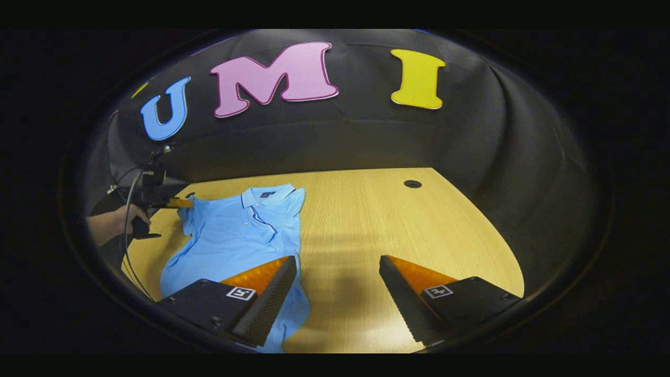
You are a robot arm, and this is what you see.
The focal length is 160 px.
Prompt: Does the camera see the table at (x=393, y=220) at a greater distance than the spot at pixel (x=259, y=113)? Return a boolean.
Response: False

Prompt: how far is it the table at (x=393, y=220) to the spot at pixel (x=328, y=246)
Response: About 161 millimetres

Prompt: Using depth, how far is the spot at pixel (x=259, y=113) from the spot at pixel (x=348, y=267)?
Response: About 519 millimetres

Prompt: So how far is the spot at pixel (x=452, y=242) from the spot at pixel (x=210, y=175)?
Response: About 931 millimetres

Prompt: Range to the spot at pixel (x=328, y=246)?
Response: About 292 millimetres

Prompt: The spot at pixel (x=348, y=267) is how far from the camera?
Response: About 244 millimetres

